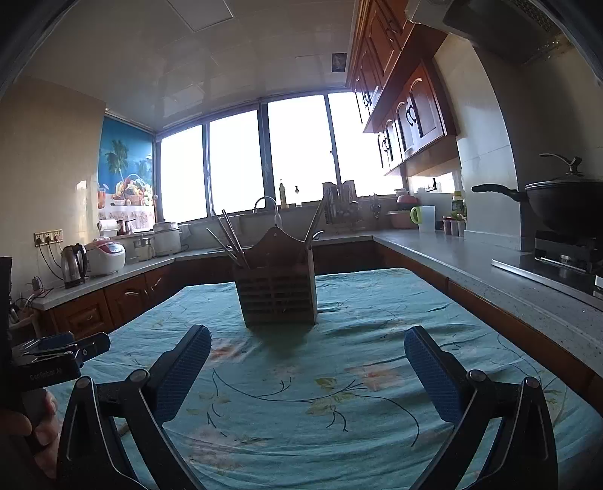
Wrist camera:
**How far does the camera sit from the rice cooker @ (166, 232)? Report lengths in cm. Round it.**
163 centimeters

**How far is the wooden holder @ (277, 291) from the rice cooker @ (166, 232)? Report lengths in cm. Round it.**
166 centimeters

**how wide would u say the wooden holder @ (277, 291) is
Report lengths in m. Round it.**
0.14 meters

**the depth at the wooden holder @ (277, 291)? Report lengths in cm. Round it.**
39 centimeters

